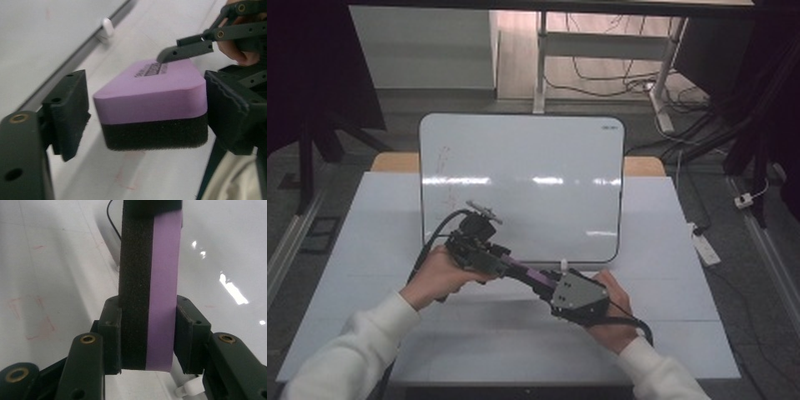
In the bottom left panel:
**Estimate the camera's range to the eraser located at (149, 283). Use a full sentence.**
In camera coordinates, the eraser located at (149, 283) has a depth of 8.9 centimetres.

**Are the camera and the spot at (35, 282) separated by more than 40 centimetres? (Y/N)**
N

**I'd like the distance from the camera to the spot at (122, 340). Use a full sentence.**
The distance from the camera to the spot at (122, 340) is 9.0 centimetres.

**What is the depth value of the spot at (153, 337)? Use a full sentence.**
Seen from the camera, the spot at (153, 337) lies at a depth of 9.0 centimetres.

